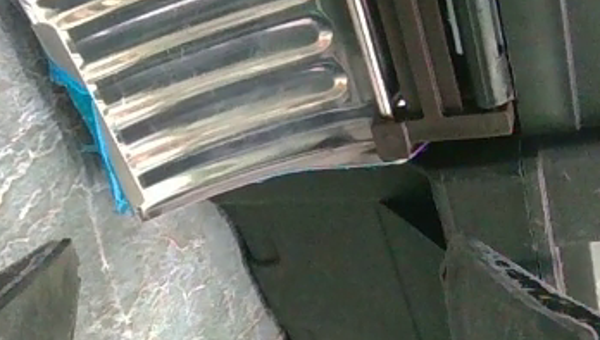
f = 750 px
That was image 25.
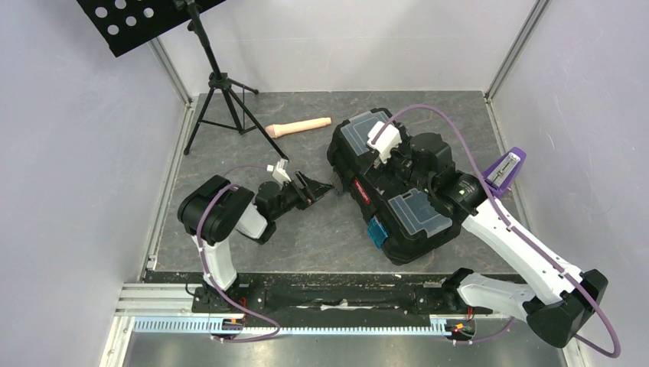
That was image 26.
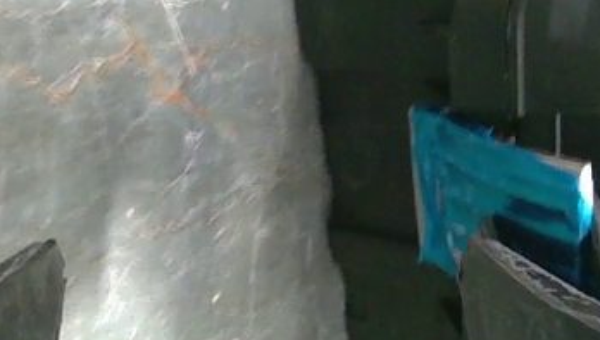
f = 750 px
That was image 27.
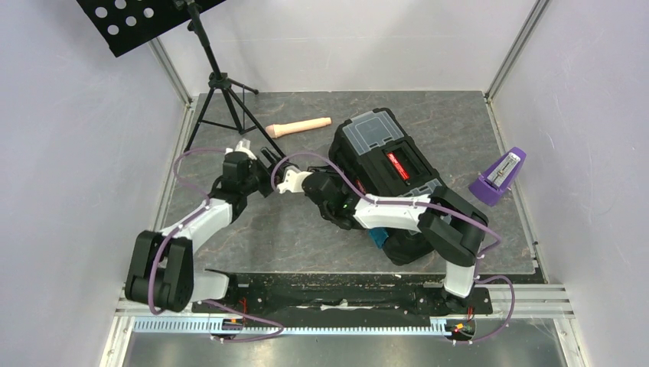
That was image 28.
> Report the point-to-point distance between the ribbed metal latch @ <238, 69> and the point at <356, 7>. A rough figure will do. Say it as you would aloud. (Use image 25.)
three centimetres
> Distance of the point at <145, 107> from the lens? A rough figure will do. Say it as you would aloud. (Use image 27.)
twenty-six centimetres
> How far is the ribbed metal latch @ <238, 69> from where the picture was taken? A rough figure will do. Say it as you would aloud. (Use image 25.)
sixteen centimetres
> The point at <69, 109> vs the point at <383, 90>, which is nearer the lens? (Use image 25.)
the point at <383, 90>
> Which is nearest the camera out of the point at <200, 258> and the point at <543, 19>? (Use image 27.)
the point at <543, 19>
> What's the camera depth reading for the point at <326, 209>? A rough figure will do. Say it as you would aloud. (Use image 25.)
twenty-three centimetres
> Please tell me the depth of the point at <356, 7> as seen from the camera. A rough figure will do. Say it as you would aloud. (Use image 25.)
fifteen centimetres
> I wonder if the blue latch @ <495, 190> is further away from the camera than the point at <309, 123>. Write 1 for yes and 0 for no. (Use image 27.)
0
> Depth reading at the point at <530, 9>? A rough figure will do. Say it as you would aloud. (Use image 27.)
twenty-three centimetres
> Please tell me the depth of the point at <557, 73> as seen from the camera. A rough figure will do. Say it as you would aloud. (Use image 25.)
sixteen centimetres
